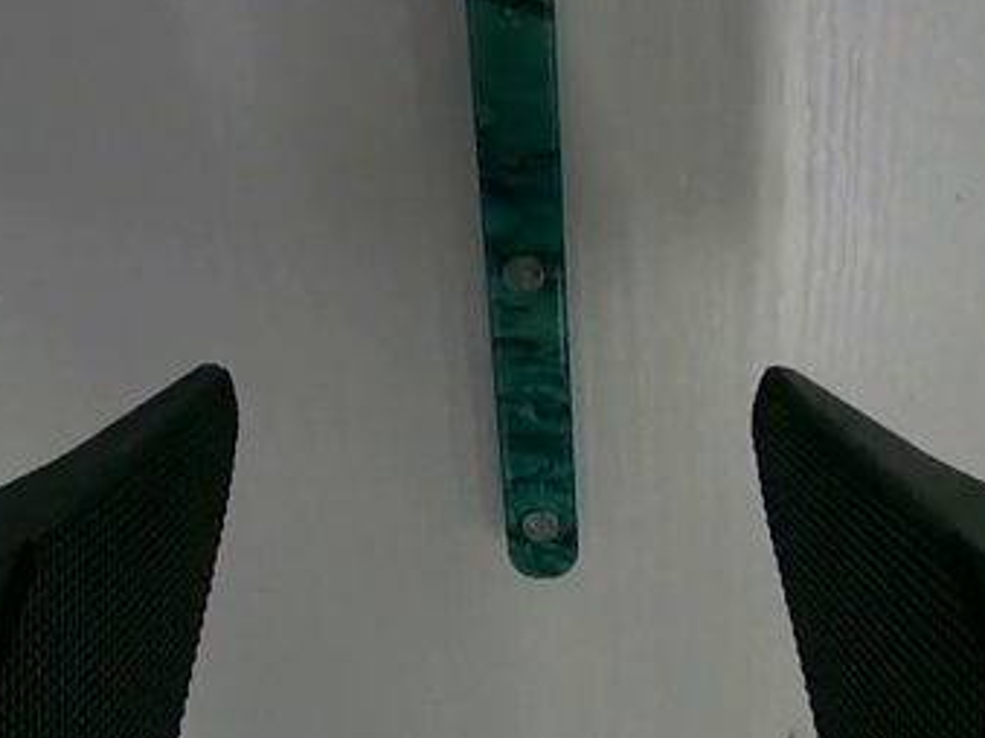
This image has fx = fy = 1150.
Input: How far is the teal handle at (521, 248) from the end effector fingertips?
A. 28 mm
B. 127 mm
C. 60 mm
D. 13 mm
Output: A. 28 mm
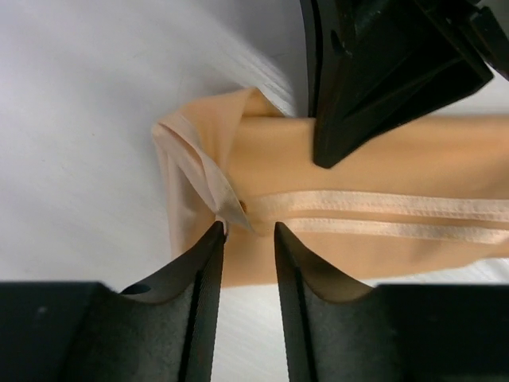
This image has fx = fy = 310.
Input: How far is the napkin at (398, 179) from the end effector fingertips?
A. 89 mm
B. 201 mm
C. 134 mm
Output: A. 89 mm
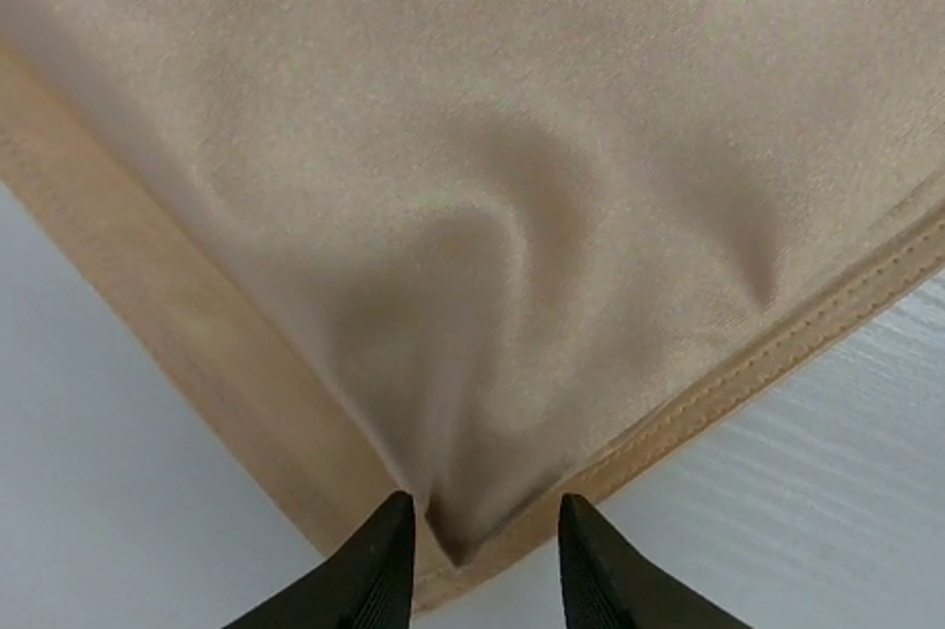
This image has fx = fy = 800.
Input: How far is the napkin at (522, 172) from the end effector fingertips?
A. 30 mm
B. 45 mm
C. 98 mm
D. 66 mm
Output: D. 66 mm
